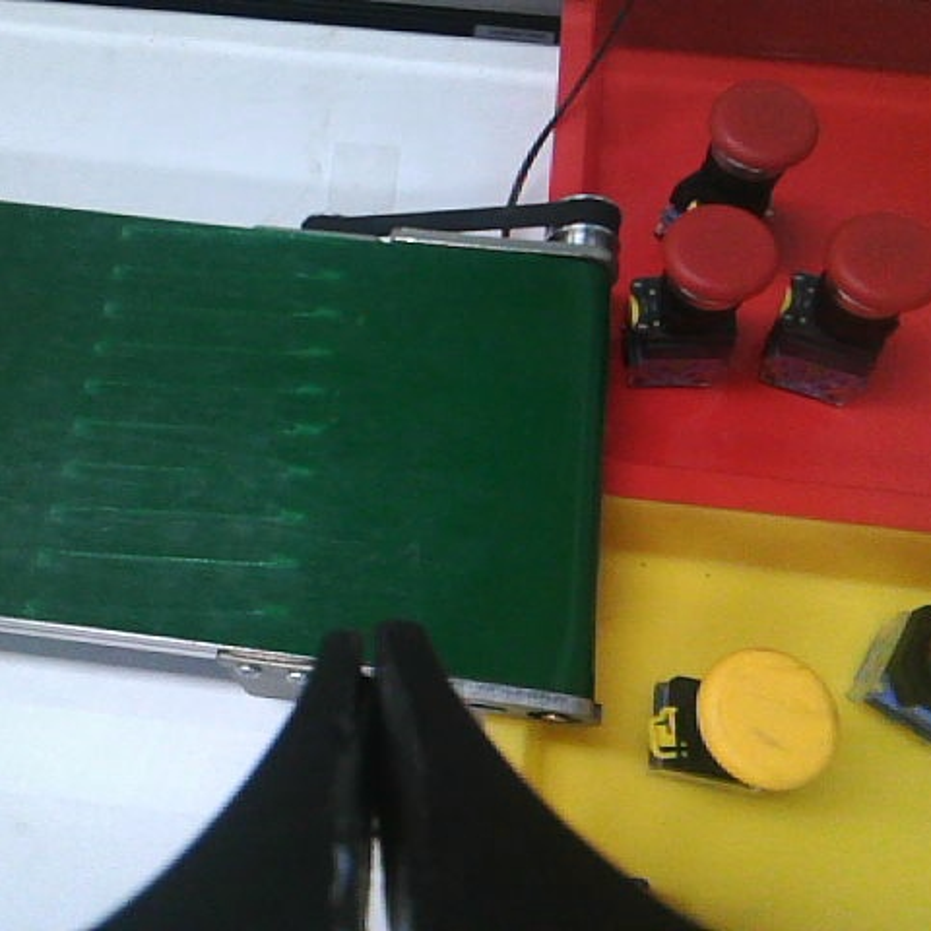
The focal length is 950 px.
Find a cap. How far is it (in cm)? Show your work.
Position in the image: (765, 706)
Endpoints: (767, 650), (767, 788)
Span in the image = 788 − 650 = 138 px
Real span ≈ 3.7 cm
Depth = focal length × real span / span in the image = 950 × 3.7 / 138 = 25.5 cm
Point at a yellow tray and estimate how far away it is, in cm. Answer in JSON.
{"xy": [881, 848], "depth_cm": 31.7}
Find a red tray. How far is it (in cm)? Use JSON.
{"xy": [898, 456], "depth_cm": 37.1}
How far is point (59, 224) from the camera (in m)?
0.341
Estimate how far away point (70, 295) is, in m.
0.329
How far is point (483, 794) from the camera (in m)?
0.077
